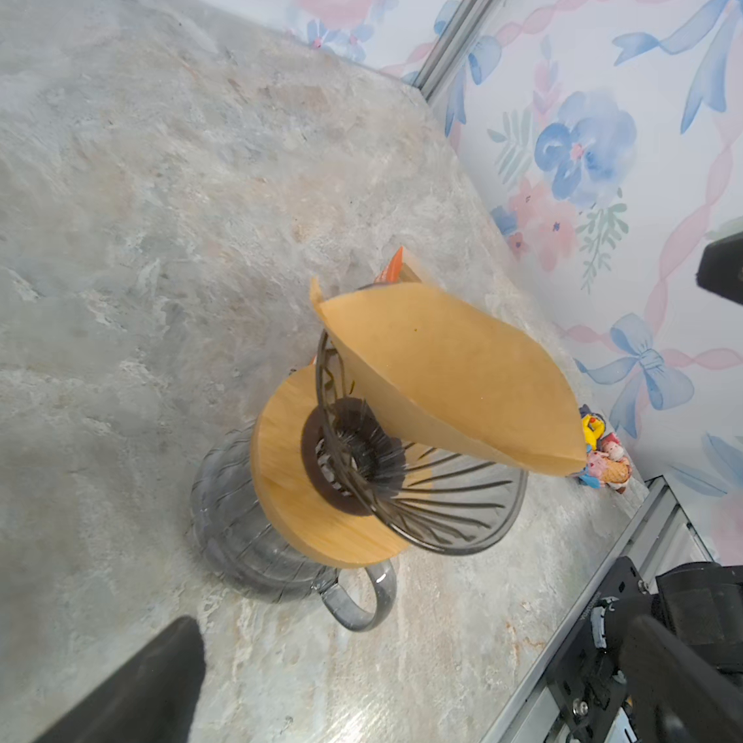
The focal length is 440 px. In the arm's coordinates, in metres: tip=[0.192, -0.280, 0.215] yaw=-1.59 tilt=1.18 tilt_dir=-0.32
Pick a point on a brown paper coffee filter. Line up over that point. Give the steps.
Brown paper coffee filter: at (461, 385)
Spot straight below the gripper: (186, 690)
Error right in the picture ≈ 0.019 m
Error up in the picture ≈ 0.070 m
Picture right, in the arm's axes = (cos(yaw), sin(yaw)) = (cos(-1.59), sin(-1.59)) = (-0.019, -1.000)
Picture up, in the arm's axes = (-sin(yaw), cos(yaw)) = (1.000, -0.019)
Move = error right · picture right + error up · picture up = 0.019 · (-0.019, -1.000) + 0.070 · (1.000, -0.019) = (0.070, -0.020) m
Target = tip + move = (0.192, -0.280) + (0.070, -0.020) = (0.262, -0.300) m
Length of the move = √(0.070² + (-0.020)²) = 0.073 m
Already lined up (within 0.02 m)? 0.073 ≥ 0.02, so no
